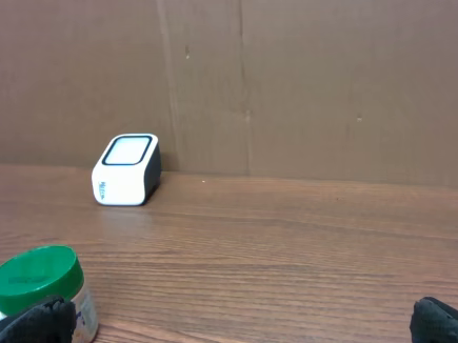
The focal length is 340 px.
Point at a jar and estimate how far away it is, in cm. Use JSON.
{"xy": [40, 274], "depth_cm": 27.8}
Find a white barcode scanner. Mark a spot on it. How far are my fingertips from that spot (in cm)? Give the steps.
Where the fingertips would meet: pixel (248, 313), depth ≈ 9.5 cm
White barcode scanner: pixel (127, 169), depth ≈ 54.9 cm
Ahead = object depth - fingertip depth = 54.9 - 9.5 = 45.4 cm
Right of the fingertips ≈ -19.6 cm
Down from the fingertips ≈ -6.4 cm
Distance = sqrt(ahead^2 + right^2 + down^2) = sqrt(45.4^2 + (-19.6)^2 + (-6.4)^2) = 49.9 cm
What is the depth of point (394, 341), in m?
0.30
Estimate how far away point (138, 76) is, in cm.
63.6
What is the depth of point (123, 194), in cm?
55.5
